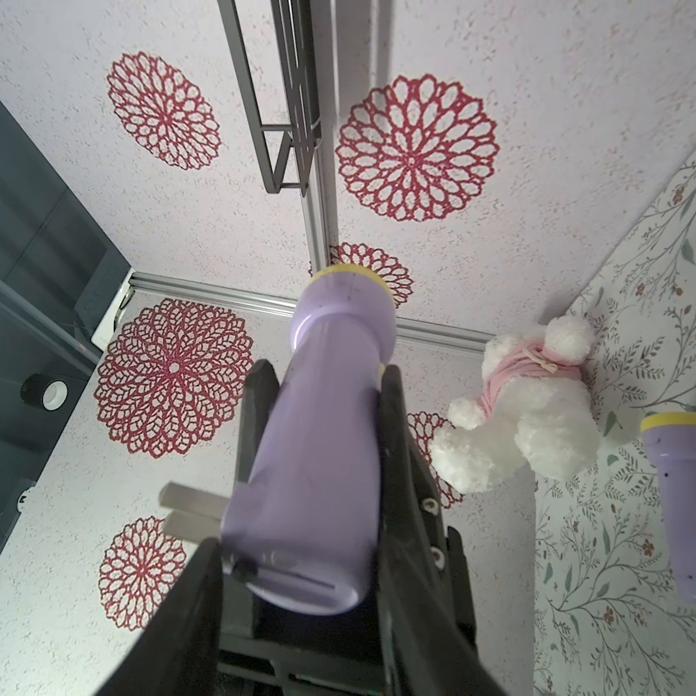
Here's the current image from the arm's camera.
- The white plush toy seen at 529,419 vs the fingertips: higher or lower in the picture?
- higher
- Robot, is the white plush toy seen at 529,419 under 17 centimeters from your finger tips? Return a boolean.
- false
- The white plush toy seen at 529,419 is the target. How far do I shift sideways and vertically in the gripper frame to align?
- 24.4 centimeters right / 16.7 centimeters down
